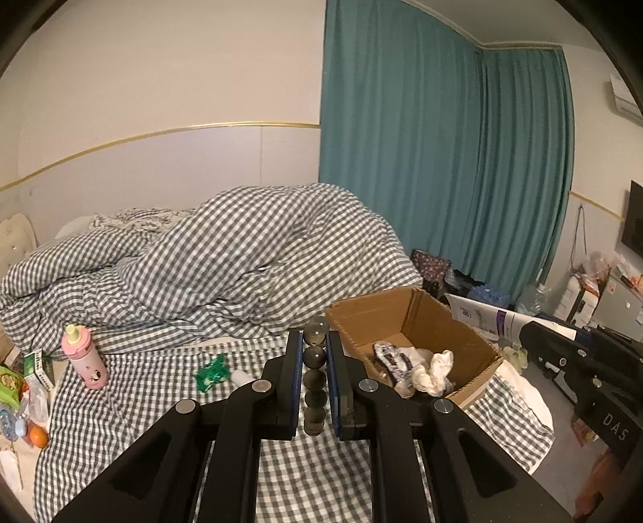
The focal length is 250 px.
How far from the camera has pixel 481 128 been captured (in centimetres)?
152.6

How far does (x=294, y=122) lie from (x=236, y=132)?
315 millimetres

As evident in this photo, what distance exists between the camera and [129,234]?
57.1 cm

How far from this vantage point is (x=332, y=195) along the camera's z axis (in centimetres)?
68.9

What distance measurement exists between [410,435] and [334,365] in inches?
1.63

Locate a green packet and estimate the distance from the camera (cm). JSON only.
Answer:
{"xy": [211, 372], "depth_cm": 44.5}

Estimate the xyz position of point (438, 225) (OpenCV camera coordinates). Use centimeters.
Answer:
(109.4, -43.5, 192.1)

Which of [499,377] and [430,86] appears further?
[430,86]

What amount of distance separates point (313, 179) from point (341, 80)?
66.0 cm

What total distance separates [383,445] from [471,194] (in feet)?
7.93

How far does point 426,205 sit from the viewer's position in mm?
1793

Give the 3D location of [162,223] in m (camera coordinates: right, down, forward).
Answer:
(-0.486, -0.170, 0.692)

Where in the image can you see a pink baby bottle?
(84, 358)

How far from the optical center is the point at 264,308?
54.7cm

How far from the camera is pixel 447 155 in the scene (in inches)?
62.57

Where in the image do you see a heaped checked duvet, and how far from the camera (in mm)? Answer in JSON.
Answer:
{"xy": [241, 265], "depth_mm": 516}

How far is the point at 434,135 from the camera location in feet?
4.85

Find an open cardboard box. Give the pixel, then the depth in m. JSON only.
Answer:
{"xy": [406, 322], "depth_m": 0.561}

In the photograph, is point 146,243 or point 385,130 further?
point 385,130

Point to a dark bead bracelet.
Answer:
(314,378)

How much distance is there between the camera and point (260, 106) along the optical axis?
105.3 cm

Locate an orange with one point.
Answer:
[39,437]

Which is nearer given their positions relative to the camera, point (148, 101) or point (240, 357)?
point (240, 357)
